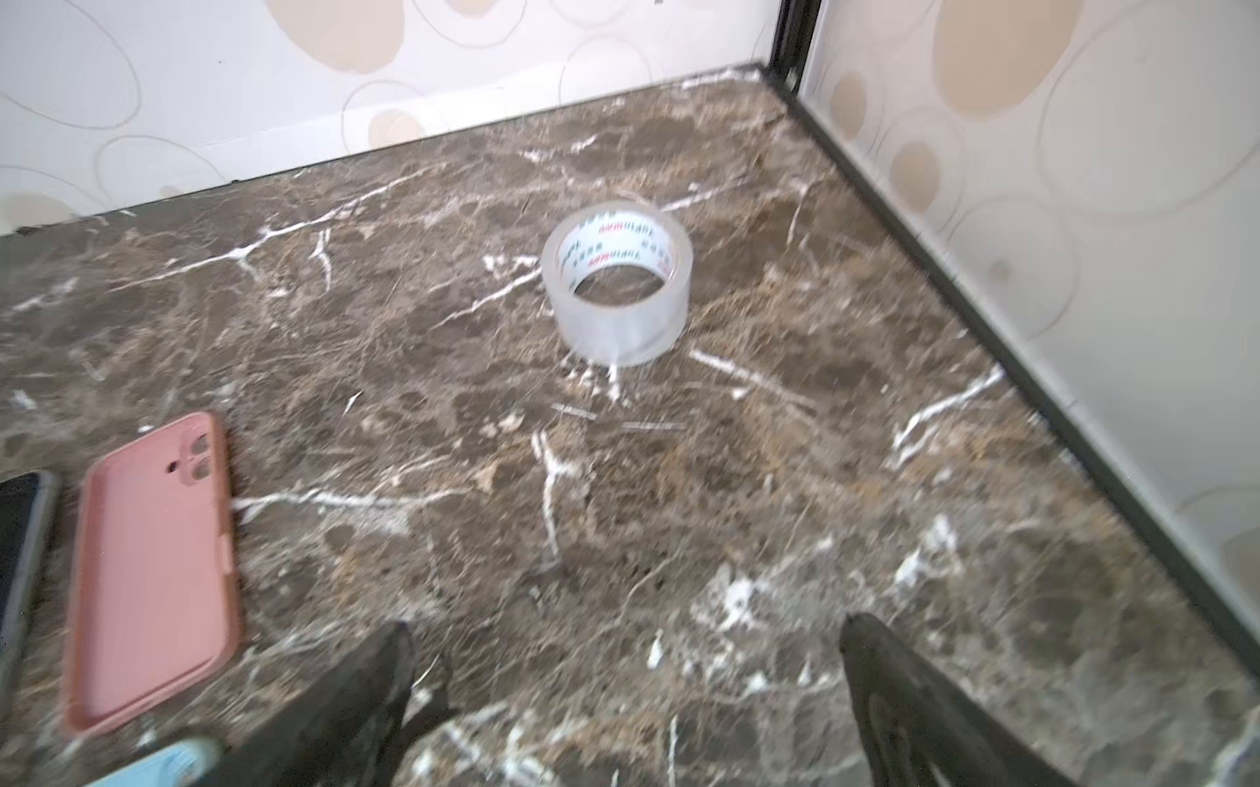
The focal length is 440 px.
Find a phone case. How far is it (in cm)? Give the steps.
Position in the image: (155, 624)
Edge pixels: (150, 433), (150, 707)
Size in the image = 707 - 433 = 274 px
Physical size ~ 15.4 cm
Distance from the camera = focal length * physical size / size in the image = 440 * 15.4 / 274 = 24.7 cm
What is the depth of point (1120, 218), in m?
0.261
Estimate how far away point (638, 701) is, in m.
0.204
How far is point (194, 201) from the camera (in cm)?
40.0
